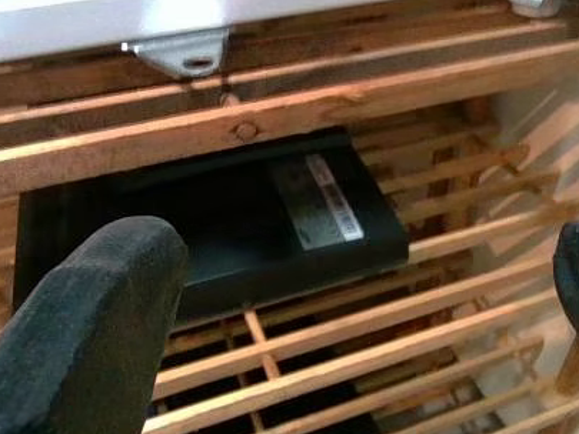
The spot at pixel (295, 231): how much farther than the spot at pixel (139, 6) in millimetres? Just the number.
148
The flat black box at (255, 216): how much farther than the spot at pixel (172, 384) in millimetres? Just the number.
57
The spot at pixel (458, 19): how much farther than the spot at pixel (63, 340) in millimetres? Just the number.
247
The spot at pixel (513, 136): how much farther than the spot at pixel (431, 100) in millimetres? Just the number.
294
